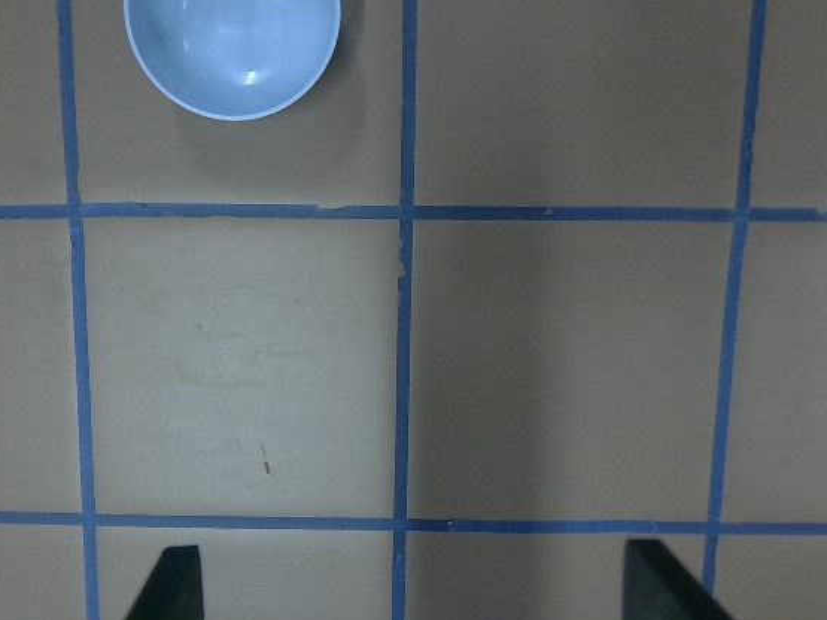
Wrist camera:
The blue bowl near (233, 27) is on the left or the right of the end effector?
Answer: Left.
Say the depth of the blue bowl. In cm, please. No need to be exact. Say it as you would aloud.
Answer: Forty-eight centimetres.
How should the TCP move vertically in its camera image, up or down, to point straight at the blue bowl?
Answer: Up.
